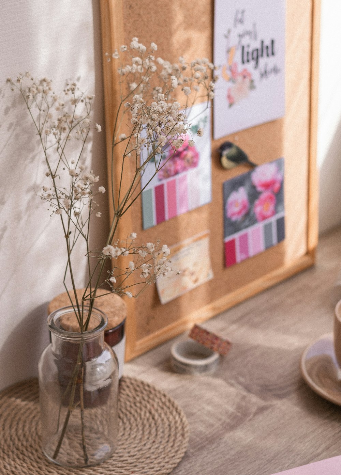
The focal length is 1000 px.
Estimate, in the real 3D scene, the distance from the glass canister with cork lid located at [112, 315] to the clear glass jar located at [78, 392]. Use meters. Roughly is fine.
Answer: 0.09 metres.
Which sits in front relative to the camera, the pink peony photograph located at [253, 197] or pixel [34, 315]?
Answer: Pixel [34, 315].
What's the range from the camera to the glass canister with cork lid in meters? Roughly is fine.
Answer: 0.92 metres.
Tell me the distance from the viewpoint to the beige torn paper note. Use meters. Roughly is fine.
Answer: 1.04 metres.
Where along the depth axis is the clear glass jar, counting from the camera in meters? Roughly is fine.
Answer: 0.85 metres.
